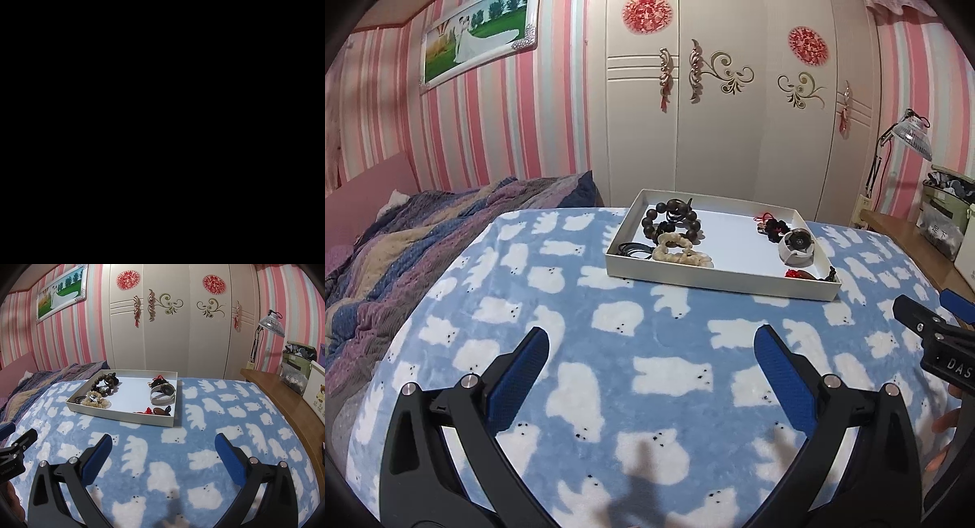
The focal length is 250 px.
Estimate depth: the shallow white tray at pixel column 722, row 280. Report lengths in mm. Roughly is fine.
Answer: 308
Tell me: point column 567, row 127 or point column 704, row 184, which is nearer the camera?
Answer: point column 704, row 184
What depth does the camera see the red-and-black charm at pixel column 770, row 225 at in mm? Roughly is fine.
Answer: 435
